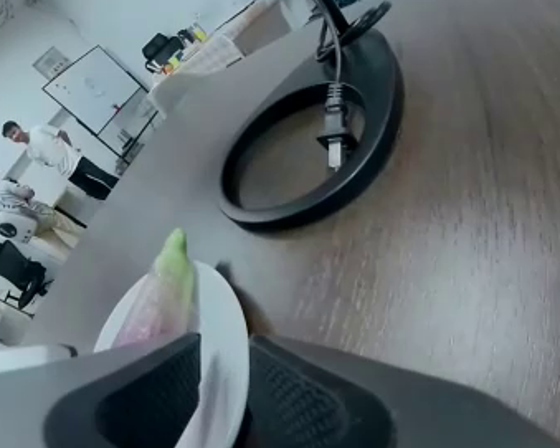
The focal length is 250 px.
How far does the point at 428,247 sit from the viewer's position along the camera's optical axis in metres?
0.102

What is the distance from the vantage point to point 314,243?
0.133m

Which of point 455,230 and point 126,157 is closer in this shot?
point 455,230

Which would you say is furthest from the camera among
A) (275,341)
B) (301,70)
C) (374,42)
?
(301,70)

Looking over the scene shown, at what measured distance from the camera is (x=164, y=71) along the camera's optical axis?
1.577 meters

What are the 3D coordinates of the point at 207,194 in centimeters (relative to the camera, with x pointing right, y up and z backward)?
(-6.6, 2.7, -22.0)

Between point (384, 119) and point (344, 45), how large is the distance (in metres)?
0.084

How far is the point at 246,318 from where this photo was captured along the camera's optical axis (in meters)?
0.129

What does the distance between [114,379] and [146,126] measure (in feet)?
13.021

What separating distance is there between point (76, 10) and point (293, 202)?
437.7cm

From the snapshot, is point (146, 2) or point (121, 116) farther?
point (121, 116)

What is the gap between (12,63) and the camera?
177.2cm

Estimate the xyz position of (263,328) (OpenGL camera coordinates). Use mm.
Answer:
(-7, -52, -121)

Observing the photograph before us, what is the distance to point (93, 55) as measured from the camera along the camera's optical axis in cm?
239.4

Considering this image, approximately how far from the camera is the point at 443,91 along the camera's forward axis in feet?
0.450

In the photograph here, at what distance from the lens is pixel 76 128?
8.322 feet

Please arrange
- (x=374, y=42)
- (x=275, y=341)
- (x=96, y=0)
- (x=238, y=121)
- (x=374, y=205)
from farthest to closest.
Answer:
(x=96, y=0), (x=238, y=121), (x=374, y=42), (x=374, y=205), (x=275, y=341)

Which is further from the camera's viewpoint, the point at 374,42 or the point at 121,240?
the point at 121,240

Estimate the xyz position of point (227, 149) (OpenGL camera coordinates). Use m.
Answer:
(-0.047, 0.069, -0.220)

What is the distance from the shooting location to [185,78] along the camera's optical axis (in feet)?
3.918

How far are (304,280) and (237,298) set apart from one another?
0.137 ft

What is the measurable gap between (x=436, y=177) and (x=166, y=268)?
154 mm

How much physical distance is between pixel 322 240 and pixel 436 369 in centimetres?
7.7
